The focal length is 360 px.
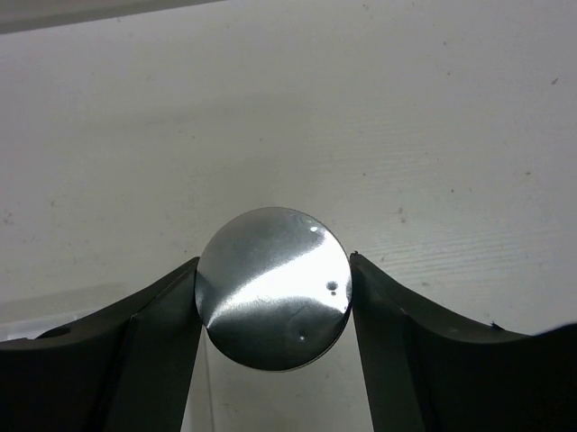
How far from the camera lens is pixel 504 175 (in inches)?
11.04

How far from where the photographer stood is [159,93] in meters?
0.332

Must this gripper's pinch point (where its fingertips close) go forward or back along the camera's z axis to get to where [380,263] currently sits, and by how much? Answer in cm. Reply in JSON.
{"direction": "forward", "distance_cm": 12.2}

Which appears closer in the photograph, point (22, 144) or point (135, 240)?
point (135, 240)

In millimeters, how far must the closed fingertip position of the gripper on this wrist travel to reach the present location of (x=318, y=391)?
147

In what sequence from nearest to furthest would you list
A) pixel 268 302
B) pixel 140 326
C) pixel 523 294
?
pixel 140 326 < pixel 268 302 < pixel 523 294

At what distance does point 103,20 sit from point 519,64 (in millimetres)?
406

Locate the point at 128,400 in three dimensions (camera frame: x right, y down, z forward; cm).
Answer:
(-3.6, 4.0, 7.8)

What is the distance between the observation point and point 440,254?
0.881 feet

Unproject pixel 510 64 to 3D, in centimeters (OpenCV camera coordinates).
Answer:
(19.3, -13.6, 30.7)

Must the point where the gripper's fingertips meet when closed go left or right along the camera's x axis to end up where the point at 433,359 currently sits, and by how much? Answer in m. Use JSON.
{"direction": "right", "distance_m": 0.030}

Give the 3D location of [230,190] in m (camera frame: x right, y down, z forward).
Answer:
(-0.050, -0.024, 0.298)

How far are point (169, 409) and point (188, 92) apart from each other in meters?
0.292

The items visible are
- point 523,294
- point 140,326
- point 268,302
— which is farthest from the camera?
point 523,294

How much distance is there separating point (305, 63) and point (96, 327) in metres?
0.305

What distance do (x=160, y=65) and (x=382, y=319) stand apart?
0.338 m

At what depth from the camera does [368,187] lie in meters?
0.288

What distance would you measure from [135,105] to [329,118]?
7.15 inches

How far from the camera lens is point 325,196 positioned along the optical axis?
289 millimetres

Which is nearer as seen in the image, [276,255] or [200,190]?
[276,255]

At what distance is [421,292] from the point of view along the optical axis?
0.862 ft

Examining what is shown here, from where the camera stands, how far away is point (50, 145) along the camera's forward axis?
0.327 metres

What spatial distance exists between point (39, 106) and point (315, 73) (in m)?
0.270

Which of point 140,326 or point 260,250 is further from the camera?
point 260,250

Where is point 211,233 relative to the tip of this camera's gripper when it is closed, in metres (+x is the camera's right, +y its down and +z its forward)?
(-0.059, -0.008, 0.140)

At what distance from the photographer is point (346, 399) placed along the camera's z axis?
9.75 inches

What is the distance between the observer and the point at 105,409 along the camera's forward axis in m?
0.069
